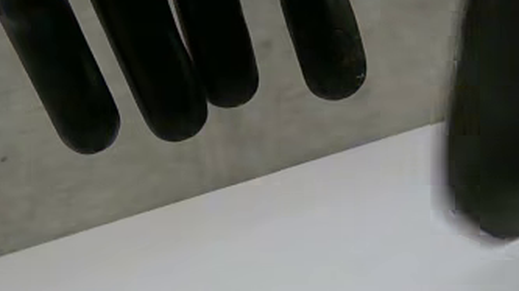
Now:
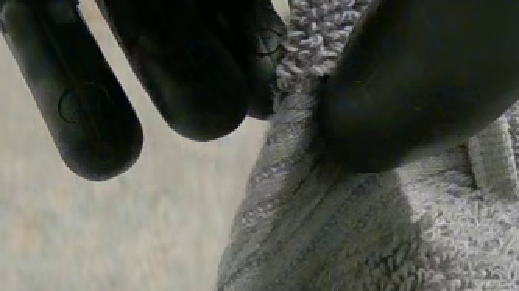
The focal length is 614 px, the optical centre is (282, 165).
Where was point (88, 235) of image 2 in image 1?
out of view
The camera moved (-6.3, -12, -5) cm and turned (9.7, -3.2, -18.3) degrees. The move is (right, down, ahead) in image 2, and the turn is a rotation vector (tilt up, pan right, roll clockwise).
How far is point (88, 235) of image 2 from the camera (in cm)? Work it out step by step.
Same point in image 1: out of view, so can't triangulate
Estimated depth: about 69.7 cm
